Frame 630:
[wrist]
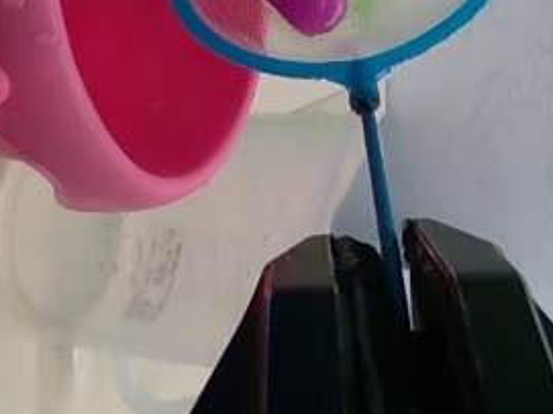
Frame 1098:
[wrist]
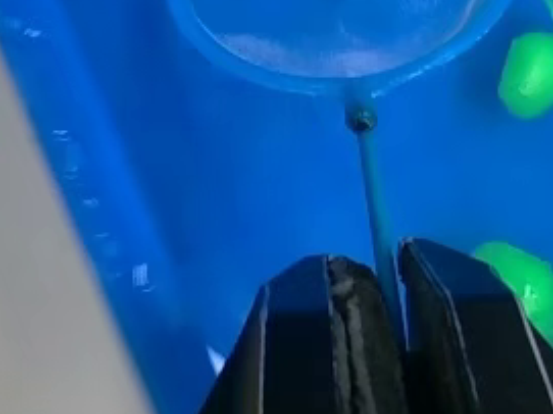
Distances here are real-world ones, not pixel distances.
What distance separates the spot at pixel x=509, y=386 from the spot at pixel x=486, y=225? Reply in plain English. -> ~12.1 cm
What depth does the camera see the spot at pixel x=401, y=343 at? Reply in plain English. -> I'd say 7.8 cm.
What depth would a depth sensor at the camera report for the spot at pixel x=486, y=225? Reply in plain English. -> Roughly 18.2 cm from the viewpoint.
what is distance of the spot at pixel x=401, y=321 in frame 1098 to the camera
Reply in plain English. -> I'd estimate 8.2 cm.
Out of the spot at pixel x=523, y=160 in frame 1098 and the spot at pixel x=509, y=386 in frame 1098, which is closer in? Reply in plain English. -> The nearer one is the spot at pixel x=509, y=386 in frame 1098.
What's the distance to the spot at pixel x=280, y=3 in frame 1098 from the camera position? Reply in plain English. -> I'd estimate 16.5 cm.
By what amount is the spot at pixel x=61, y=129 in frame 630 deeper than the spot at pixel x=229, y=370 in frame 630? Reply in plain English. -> About 6.9 cm.
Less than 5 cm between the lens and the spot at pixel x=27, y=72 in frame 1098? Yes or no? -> No.
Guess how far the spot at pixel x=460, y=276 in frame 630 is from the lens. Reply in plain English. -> 7.1 cm or so.
